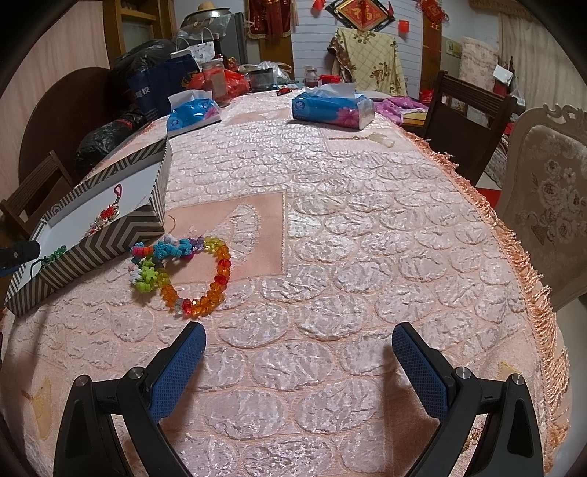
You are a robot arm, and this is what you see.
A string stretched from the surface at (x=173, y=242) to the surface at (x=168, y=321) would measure 0.065 metres.
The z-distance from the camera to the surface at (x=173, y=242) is 0.162 metres.
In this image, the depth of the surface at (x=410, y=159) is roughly 0.250 metres.
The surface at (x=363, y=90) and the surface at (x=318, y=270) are 2.893 metres apart.
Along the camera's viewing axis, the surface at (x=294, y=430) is 0.088 metres out.
